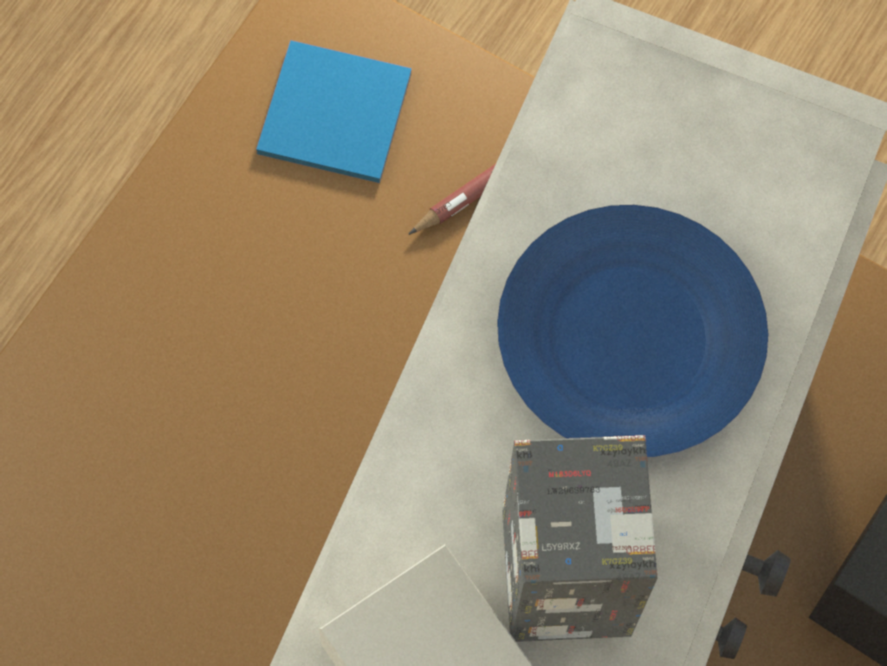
Which has more distance from the camera: the box at (578,538) or the plate at (633,328)?
Answer:
the plate
From the camera's point of view, how much farther is the spot at pixel (467,198) than the spot at pixel (663,530)? No need to be exact.
Answer:
0.4 metres
Straight-line distance, the plate at (633,328) to the box at (578,538)? No need to be exact.
Answer:
0.2 metres
Please report the distance between the lens and the tile at (334,111). No need to be exact.
Answer:
1.6 metres
The spot at pixel (560,403) and the spot at pixel (381,165): which one is nearer to the camera?
Answer:
the spot at pixel (560,403)
What distance separates the spot at pixel (760,97) from the tile at (334,111)? No need to be exact.
Answer:
0.5 metres
What's the camera depth reading for the spot at pixel (760,97)? No need to be exact.
Answer:
1.3 metres
Is the spot at pixel (247,641) nearer the camera than the spot at pixel (543,384), or is it the reverse?
Answer:
the spot at pixel (543,384)
